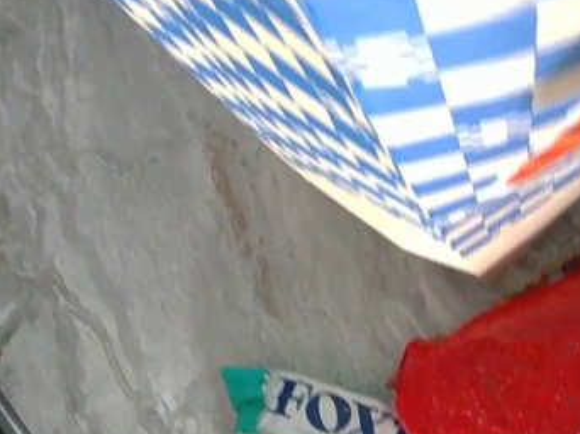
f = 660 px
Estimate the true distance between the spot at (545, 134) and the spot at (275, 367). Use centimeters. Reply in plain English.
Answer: The estimated distance from the spot at (275, 367) to the spot at (545, 134) is 25.8 centimeters.
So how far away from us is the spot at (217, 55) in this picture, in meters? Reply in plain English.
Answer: The z-distance from the camera to the spot at (217, 55) is 0.161 meters.
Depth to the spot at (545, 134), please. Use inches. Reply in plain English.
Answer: From the lens, the spot at (545, 134) is about 4.6 inches away.
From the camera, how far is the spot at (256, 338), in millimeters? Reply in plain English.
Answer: The spot at (256, 338) appears at a camera distance of 359 millimeters.
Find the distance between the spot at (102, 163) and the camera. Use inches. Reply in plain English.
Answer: The spot at (102, 163) sits 16.6 inches from the camera.
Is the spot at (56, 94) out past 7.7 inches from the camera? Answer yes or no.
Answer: yes
